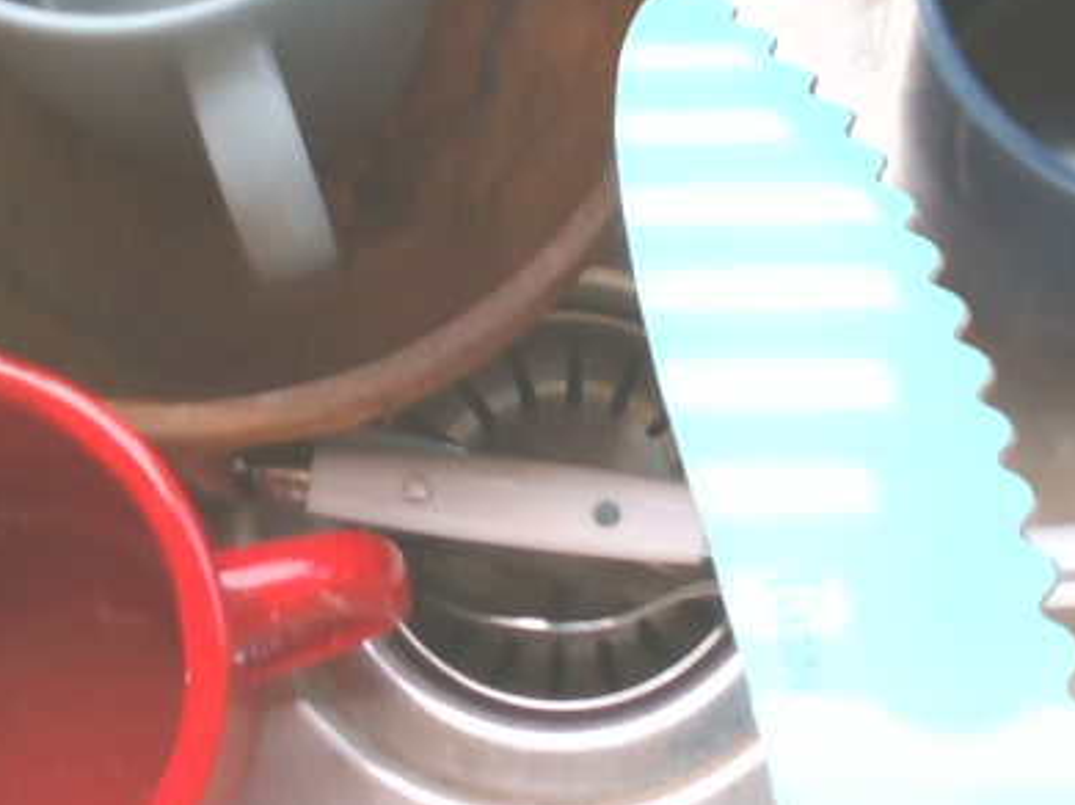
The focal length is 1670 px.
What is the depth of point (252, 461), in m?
0.307
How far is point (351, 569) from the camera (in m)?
0.253
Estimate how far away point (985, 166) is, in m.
0.244
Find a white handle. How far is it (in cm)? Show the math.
Position in the image: (235, 86)
Edges: (223, 47), (299, 275)
Apparent size = sqrt((299 - 223)^2 + (275 - 47)^2) = 240 px
Physical size ≈ 3.5 cm
Depth = focal length * physical size / apparent size = 1670 * 3.5 / 240 = 24.4 cm
